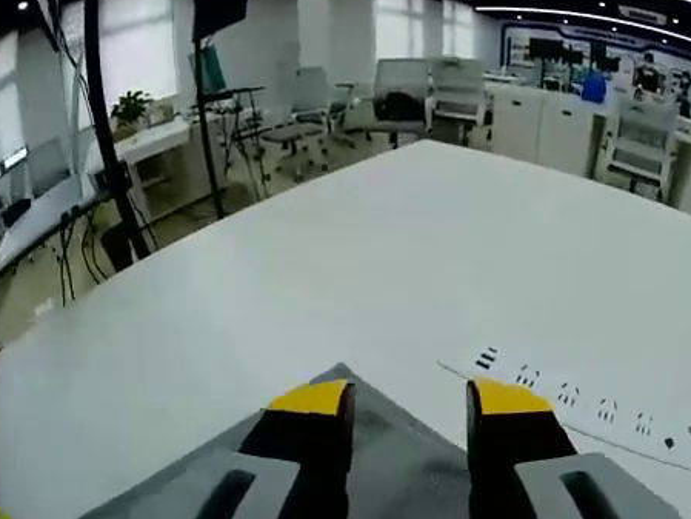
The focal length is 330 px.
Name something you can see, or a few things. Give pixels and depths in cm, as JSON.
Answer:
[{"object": "bare table", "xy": [430, 264], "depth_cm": 39.8}]

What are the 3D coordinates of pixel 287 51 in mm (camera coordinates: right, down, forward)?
(-993, -3025, 4087)

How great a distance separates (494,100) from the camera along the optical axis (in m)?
2.084

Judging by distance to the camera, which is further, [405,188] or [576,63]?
[576,63]

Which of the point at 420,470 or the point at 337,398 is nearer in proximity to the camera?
the point at 337,398

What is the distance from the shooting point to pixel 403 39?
4602 millimetres

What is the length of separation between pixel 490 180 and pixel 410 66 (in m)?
2.186

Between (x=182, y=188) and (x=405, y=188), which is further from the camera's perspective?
(x=182, y=188)

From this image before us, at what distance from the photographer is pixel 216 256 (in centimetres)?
46.4

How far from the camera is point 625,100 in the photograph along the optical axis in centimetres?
138.0

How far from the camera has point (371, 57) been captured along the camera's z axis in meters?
3.818

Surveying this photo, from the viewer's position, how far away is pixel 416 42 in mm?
4742

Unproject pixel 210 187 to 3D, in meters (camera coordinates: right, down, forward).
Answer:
(-1.226, -0.615, 2.686)

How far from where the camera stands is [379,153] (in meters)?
3.066

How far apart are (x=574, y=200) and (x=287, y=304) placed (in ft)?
1.771

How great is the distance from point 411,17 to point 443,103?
12.170ft

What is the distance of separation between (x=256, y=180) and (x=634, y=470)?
2.943 m

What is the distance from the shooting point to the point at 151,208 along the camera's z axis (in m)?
2.648
